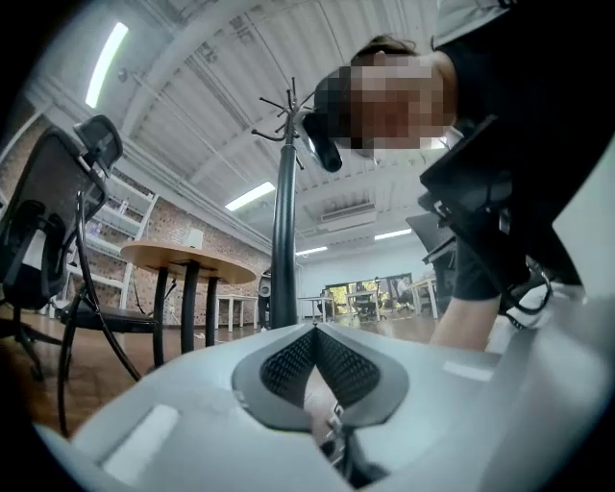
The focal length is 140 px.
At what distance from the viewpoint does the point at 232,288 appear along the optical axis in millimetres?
3381

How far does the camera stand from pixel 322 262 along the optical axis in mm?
5618

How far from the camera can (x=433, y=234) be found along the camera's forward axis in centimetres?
68.7

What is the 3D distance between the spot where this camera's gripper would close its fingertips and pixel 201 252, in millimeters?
689

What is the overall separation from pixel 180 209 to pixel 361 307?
528.7 cm

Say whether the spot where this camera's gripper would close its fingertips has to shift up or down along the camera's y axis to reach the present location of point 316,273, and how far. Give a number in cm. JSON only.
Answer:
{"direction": "down", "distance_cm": 87.7}

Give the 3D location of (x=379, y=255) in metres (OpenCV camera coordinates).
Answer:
(2.459, 0.199, 4.974)

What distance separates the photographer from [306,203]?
124.54 inches

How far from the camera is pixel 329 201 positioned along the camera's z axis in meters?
3.513

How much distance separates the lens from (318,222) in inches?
172.93

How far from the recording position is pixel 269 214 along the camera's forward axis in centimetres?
338.6

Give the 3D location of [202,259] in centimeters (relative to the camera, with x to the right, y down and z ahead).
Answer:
(-55.1, 5.2, 62.8)

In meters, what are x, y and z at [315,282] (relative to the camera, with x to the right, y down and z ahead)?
(0.165, 1.295, 5.508)

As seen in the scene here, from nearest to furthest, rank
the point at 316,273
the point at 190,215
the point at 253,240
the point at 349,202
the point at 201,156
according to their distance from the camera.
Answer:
1. the point at 201,156
2. the point at 190,215
3. the point at 349,202
4. the point at 253,240
5. the point at 316,273

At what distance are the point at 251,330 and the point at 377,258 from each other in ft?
14.849

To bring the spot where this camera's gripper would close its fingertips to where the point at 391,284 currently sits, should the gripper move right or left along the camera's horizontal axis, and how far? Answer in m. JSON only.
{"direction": "right", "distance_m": 2.779}

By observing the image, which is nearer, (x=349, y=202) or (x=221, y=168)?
(x=221, y=168)

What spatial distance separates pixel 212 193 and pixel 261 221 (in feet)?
4.857

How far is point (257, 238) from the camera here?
14.190 feet

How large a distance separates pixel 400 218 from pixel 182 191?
5444 mm

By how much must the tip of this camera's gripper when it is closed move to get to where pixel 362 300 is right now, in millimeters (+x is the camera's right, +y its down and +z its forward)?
(1532, 1470, 3968)

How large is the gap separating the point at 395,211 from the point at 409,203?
49.1 centimetres

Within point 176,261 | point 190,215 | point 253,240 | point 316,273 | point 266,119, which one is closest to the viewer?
point 176,261

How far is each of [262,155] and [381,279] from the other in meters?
5.012

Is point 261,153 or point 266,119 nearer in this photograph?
point 266,119

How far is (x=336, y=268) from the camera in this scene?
535.5 centimetres

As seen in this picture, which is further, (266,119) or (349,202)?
(349,202)
